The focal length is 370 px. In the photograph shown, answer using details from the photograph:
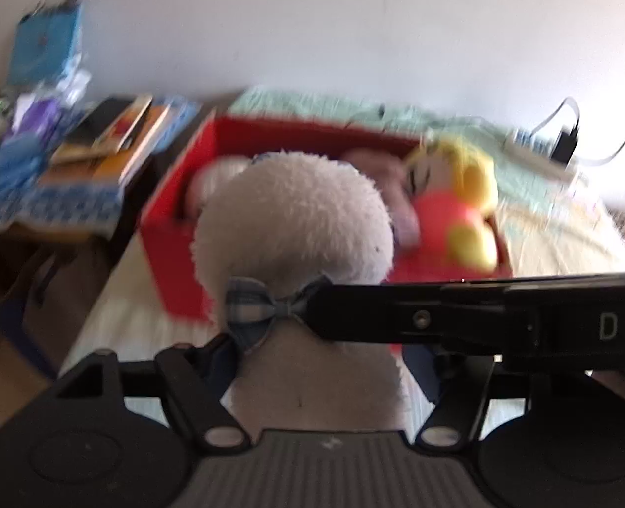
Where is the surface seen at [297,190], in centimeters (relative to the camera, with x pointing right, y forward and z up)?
(-0.5, 11.6, 2.0)

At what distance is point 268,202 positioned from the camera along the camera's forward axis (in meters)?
0.114

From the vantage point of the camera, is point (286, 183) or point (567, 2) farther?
point (567, 2)

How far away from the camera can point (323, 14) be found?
24.53 inches

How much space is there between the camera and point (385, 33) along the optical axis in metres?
0.639

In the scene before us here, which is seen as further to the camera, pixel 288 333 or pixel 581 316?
pixel 288 333

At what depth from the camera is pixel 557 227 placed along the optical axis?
51.1 cm

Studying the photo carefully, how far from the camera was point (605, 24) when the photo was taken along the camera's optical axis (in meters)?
0.498

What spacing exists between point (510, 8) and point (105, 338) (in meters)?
0.871

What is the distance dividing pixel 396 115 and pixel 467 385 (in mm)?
730

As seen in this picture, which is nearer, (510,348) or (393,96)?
(510,348)

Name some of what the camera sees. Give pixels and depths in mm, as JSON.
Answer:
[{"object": "yellow plush", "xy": [460, 187], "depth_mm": 300}, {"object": "pale yellow-green sheet", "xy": [560, 237], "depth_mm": 493}, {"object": "white plush rabbit", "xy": [293, 217], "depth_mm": 113}, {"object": "open red box", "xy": [174, 246], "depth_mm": 269}]

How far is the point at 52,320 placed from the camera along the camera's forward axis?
2.628 ft

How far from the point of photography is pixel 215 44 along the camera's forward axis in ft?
2.248

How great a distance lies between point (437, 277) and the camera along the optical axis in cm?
26.0

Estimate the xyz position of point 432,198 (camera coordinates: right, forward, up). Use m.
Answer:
(0.106, 0.311, 0.049)

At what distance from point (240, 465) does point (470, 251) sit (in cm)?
23.5

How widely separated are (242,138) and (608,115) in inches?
34.78
